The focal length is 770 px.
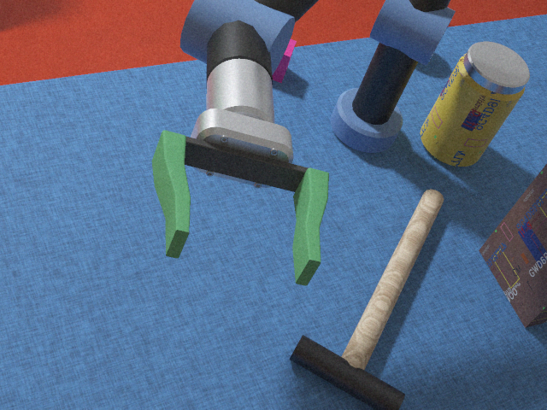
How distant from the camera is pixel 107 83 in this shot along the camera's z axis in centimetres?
90.5

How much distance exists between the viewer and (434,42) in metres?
0.805

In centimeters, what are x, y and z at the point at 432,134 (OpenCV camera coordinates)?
(19.6, -8.7, 94.4)

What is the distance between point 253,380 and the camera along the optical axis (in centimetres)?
71.3

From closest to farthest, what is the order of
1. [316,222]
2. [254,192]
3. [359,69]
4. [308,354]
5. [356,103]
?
[316,222]
[308,354]
[254,192]
[356,103]
[359,69]

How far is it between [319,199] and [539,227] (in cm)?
39.0

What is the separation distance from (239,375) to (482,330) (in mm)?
274

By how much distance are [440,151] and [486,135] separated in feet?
0.196

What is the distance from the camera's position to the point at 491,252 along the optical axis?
86.4 cm

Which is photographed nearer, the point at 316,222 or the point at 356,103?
the point at 316,222

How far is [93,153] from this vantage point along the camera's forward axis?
835 mm

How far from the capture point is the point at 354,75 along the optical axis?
1026mm

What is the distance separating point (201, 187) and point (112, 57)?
1.466 metres

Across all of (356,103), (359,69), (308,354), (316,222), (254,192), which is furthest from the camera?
(359,69)

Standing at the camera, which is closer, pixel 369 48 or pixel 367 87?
pixel 367 87

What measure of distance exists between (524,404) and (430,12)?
41.4 cm

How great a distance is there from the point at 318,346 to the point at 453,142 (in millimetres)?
341

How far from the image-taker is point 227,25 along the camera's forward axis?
0.586 metres

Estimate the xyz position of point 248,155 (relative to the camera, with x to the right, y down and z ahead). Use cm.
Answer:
(-1.6, -3.2, 49.7)

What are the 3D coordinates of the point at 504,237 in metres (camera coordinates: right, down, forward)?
(0.253, 0.036, 0.839)

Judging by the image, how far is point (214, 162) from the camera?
1.628 ft

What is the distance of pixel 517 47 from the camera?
116.2cm

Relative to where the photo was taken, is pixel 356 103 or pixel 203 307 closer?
pixel 203 307
